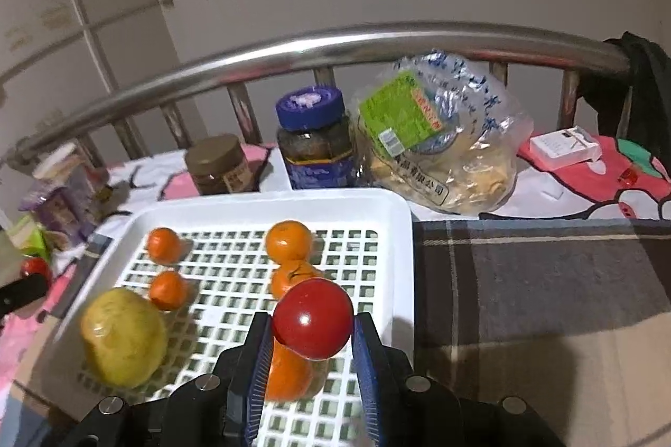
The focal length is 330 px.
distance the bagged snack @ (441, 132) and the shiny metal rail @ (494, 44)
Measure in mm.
231 mm
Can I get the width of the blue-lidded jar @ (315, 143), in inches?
2.6 in
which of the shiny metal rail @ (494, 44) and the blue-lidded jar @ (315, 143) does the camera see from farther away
The shiny metal rail
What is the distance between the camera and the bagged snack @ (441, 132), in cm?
26.3 cm
